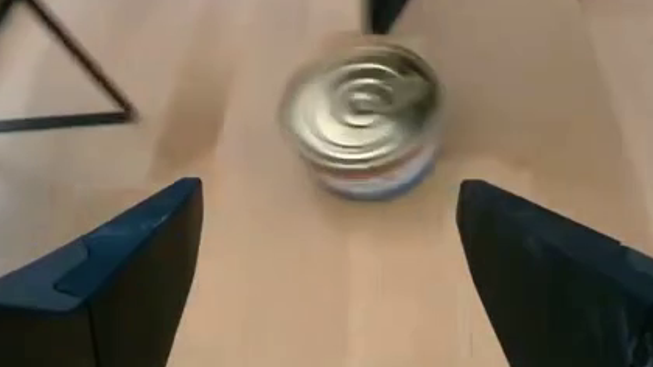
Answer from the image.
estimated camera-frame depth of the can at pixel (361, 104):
27.0 cm
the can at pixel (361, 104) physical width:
8.2 cm
